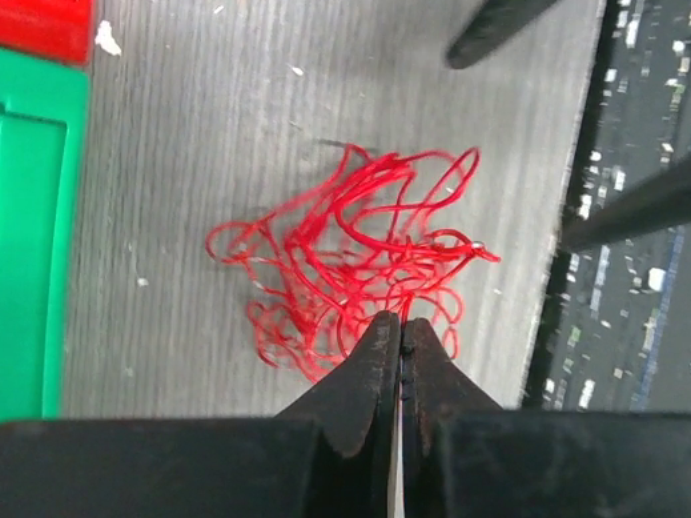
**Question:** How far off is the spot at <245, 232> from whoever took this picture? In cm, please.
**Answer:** 22cm

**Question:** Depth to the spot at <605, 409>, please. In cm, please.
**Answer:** 29cm

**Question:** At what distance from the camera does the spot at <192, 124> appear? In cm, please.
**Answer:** 21cm

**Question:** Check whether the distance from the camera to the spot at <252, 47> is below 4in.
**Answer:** nope

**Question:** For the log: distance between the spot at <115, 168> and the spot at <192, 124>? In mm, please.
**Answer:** 30mm

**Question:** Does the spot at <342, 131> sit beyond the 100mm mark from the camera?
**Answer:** yep

